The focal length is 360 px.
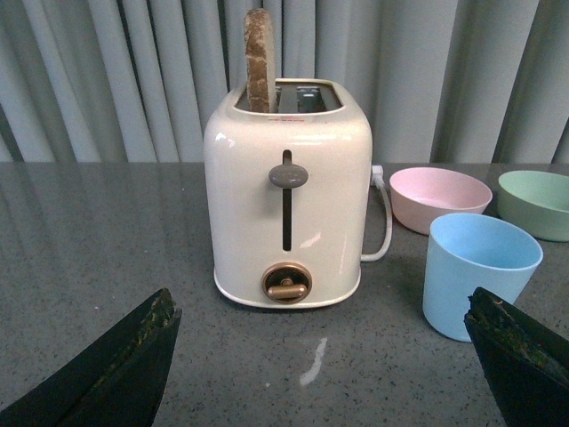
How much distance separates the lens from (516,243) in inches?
10.88

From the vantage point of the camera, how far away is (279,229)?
0.257 m

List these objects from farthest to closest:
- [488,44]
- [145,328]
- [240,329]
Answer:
[488,44]
[240,329]
[145,328]

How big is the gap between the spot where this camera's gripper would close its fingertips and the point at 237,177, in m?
0.155

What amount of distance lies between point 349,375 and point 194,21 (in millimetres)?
505

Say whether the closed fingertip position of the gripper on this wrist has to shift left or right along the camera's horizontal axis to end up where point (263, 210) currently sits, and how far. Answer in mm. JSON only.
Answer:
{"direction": "left", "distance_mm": 23}

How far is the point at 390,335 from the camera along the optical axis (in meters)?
0.289

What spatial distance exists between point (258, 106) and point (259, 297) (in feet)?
0.519

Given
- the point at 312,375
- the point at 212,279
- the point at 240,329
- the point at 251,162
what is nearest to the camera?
the point at 251,162

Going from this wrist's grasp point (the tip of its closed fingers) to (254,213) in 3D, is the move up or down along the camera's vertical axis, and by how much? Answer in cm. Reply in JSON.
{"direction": "up", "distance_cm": 2.5}

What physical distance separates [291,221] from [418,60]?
1.389ft

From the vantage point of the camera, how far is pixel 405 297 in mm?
328

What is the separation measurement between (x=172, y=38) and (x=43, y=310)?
403mm

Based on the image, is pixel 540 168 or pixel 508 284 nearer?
pixel 508 284

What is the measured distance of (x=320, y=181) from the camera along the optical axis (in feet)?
0.792

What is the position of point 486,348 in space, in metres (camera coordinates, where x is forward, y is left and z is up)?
(0.090, -0.052, -0.033)

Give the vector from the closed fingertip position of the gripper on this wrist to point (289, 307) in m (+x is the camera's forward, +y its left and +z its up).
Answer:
(0.192, 0.005, -0.052)

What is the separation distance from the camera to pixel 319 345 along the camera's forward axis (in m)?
0.281

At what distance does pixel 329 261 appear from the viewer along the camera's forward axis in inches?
10.87

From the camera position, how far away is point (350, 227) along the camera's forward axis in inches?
10.55

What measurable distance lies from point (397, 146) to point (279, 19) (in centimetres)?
28.4

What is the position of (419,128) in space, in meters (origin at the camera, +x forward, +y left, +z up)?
(0.598, -0.228, 0.152)

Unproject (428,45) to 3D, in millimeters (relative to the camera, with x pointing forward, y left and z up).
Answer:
(522, -214, 256)

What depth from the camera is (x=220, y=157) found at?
0.797 ft

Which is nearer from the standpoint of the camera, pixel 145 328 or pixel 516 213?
pixel 145 328

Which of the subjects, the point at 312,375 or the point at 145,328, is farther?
the point at 312,375

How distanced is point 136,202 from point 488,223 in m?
0.432
